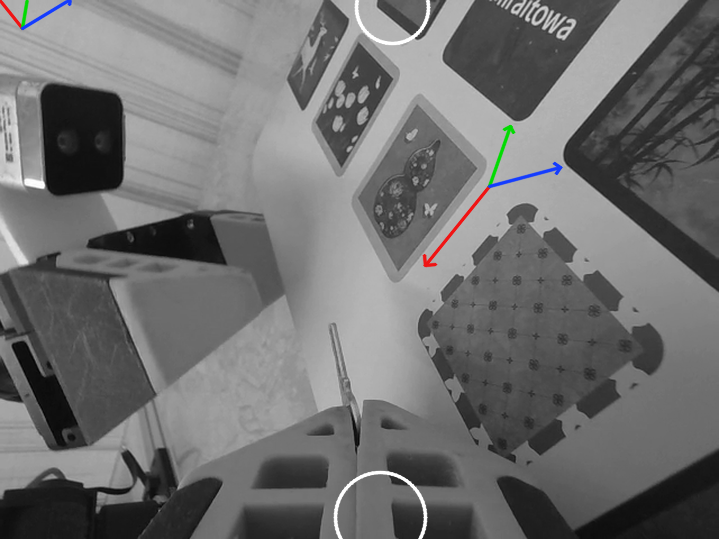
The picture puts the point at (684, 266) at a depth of 61 millimetres.
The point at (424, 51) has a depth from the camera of 122 millimetres.
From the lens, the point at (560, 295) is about 75 millimetres away.
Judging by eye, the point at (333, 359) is 131 millimetres from the camera.
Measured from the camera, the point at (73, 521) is 384 millimetres away.
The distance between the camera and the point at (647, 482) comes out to 60 millimetres.
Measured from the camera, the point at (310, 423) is 82 millimetres away.
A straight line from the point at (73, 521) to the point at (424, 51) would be 468 millimetres long.
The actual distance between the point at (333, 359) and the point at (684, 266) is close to 92 millimetres.
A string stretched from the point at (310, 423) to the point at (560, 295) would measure 50 millimetres.
